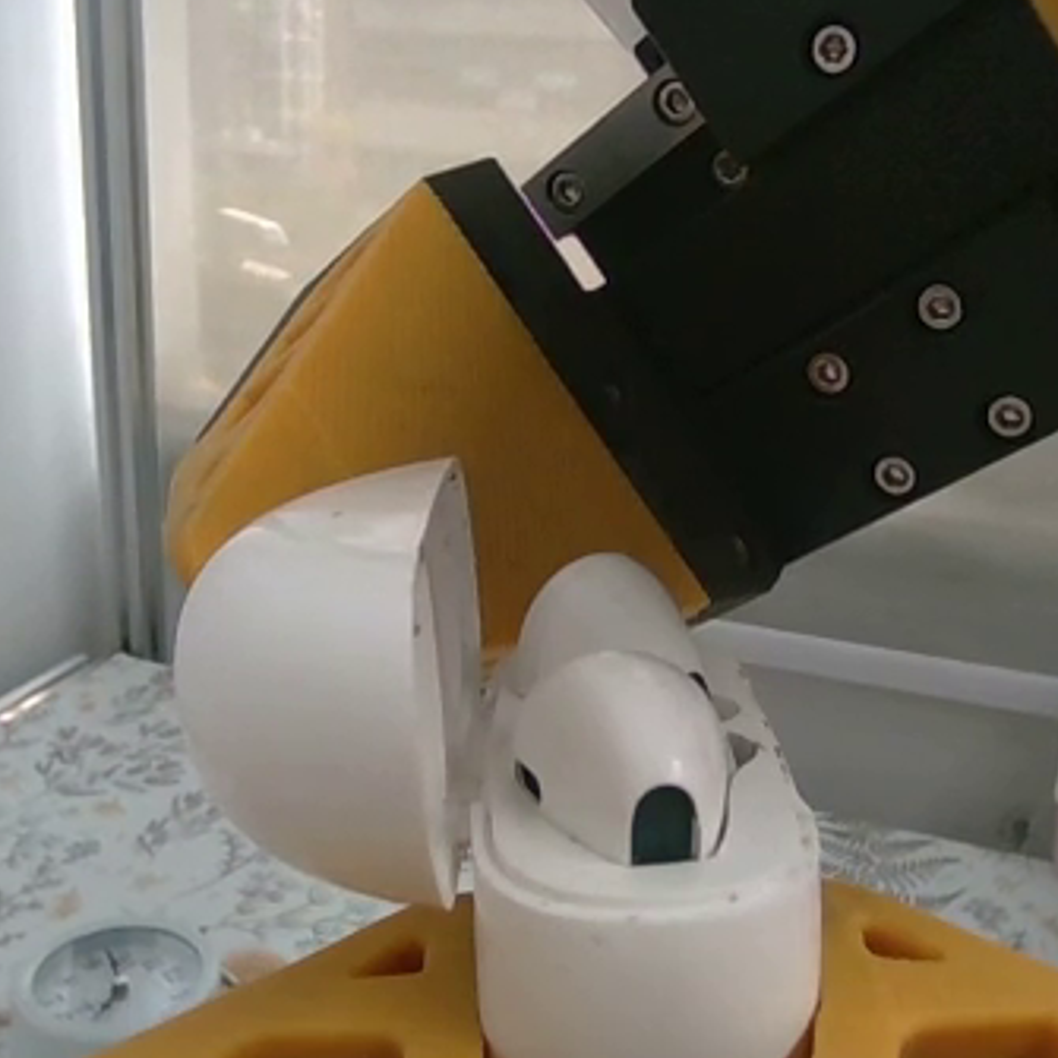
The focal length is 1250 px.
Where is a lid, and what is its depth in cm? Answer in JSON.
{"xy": [326, 633], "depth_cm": 7.1}
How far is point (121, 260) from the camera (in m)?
0.845
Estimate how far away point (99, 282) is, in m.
0.852
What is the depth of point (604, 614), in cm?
7.8
